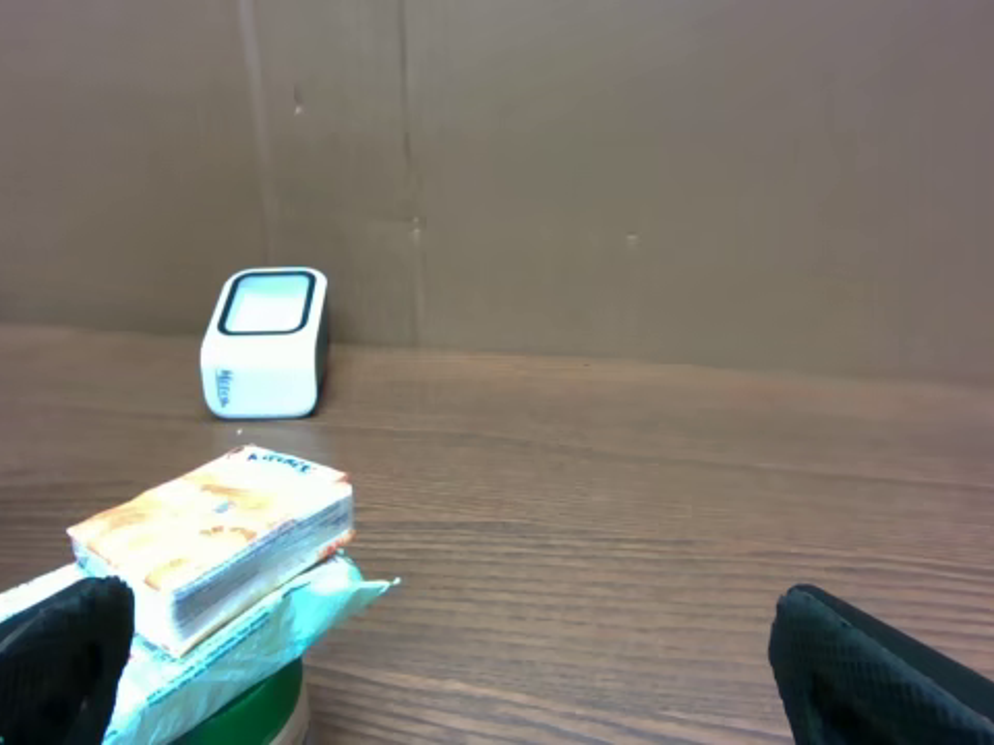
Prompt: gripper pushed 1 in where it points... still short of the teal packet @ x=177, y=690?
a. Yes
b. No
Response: a. Yes

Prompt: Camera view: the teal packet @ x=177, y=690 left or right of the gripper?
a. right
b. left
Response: b. left

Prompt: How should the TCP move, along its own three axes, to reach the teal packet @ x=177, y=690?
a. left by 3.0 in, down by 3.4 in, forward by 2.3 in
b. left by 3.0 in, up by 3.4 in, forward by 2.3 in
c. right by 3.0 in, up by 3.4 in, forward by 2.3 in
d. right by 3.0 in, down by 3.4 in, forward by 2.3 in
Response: a. left by 3.0 in, down by 3.4 in, forward by 2.3 in

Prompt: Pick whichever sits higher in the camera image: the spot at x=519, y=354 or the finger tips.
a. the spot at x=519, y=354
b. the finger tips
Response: a. the spot at x=519, y=354

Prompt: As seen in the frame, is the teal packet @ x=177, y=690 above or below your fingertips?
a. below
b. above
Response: a. below

